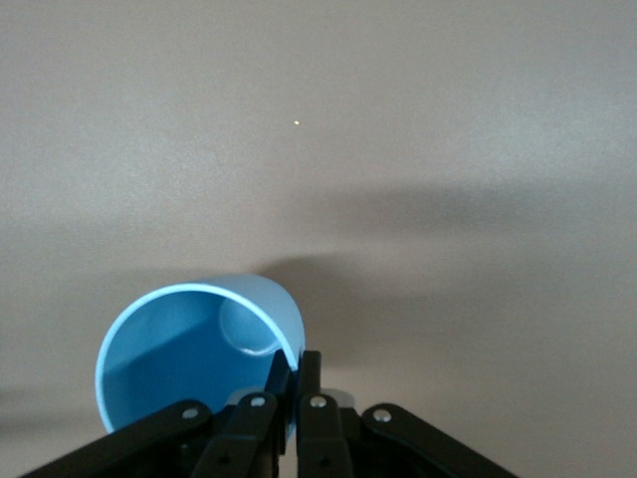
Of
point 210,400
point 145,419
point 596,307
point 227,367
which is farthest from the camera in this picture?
point 596,307

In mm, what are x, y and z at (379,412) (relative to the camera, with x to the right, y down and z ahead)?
(17, 49, 111)

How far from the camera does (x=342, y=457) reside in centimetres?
8.8

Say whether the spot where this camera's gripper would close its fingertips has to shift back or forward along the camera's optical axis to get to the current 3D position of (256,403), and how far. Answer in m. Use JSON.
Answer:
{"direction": "back", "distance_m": 0.047}

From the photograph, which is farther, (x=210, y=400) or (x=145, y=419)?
(x=210, y=400)

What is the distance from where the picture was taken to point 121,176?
9.51 inches

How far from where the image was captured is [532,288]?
0.263m

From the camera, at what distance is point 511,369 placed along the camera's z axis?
0.886 feet

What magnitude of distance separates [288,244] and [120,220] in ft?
0.353

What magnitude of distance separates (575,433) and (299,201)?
0.857ft

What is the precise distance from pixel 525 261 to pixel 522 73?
0.122 metres

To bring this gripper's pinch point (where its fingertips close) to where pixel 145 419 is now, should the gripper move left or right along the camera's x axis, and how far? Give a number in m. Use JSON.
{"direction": "left", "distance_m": 0.039}

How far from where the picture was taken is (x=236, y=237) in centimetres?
24.9

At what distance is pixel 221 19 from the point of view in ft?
0.760

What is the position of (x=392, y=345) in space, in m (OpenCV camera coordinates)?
(0.049, 0.070, 0.264)

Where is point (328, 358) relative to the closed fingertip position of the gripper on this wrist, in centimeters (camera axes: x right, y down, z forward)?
(1.5, 1.7, 9.9)

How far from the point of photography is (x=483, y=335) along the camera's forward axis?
10.46 inches

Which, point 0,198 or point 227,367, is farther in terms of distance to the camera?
point 0,198

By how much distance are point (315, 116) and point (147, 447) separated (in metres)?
0.200

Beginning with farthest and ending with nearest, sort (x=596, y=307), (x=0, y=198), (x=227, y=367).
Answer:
(x=596, y=307)
(x=0, y=198)
(x=227, y=367)

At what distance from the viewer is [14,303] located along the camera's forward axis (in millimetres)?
249

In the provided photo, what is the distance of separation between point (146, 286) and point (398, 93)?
8.03 inches

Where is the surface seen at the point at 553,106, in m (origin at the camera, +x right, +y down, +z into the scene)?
(0.150, -0.089, 0.247)

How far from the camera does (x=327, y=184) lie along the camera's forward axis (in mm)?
247

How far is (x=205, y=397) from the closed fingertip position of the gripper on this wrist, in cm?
5.5

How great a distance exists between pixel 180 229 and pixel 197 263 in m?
0.024
